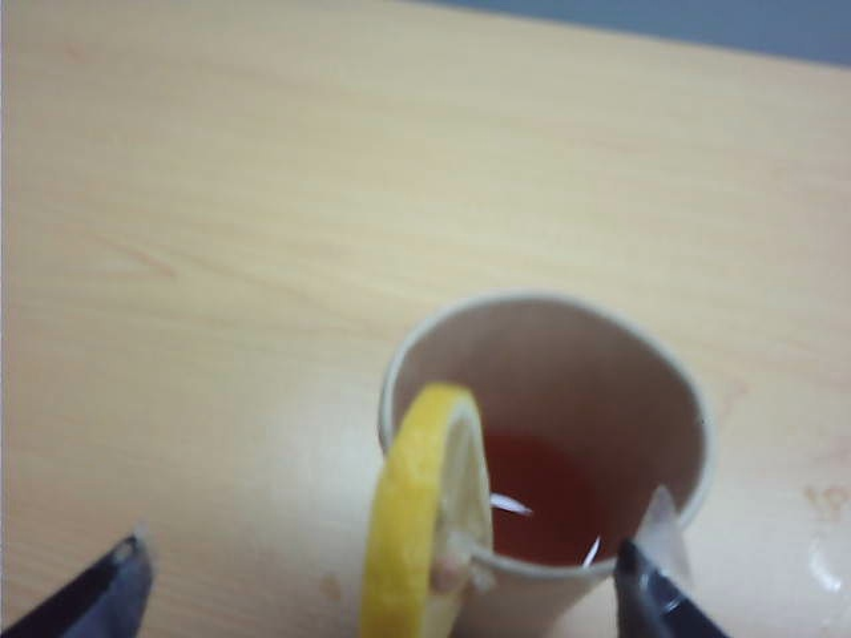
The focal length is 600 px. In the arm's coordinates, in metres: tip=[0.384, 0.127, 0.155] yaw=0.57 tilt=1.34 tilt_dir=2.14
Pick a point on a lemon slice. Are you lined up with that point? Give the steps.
Lemon slice: at (422, 511)
Where the gripper would land, going straight down: (377, 562)
Error right in the image ≈ 0.007 m
Error up in the image ≈ 0.004 m
Image right, in the arm's axes = (cos(yaw), sin(yaw)) = (cos(0.57), sin(0.57)) = (0.842, 0.540)
Image up, in the arm's axes = (-sin(yaw), cos(yaw)) = (-0.540, 0.842)
Move = error right · image right + error up · image up = 0.007 · (0.842, 0.540) + 0.004 · (-0.540, 0.842) = (0.004, 0.007) m
Target = tip + move = (0.384, 0.127) + (0.004, 0.007) = (0.388, 0.134) m
Distance to move = √(0.004² + 0.007²) = 0.008 m
Lined up (within 0.02 m)? 0.008 < 0.02, so yes
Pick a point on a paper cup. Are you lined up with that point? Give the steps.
Paper cup: at (547, 435)
Where the gripper would land, going straight down: (377, 562)
Error right in the image ≈ 0.045 m
Error up in the image ≈ 0.072 m
Image right, in the arm's axes = (cos(yaw), sin(yaw)) = (cos(0.57), sin(0.57)) = (0.842, 0.540)
Image up, in the arm's axes = (-sin(yaw), cos(yaw)) = (-0.540, 0.842)
Move = error right · image right + error up · image up = 0.045 · (0.842, 0.540) + 0.072 · (-0.540, 0.842) = (-0.001, 0.085) m
Target = tip + move = (0.384, 0.127) + (-0.001, 0.085) = (0.383, 0.212) m
Distance to move = √((-0.001)² + 0.085²) = 0.085 m
Lined up (within 0.02 m)? 0.085 ≥ 0.02, so no
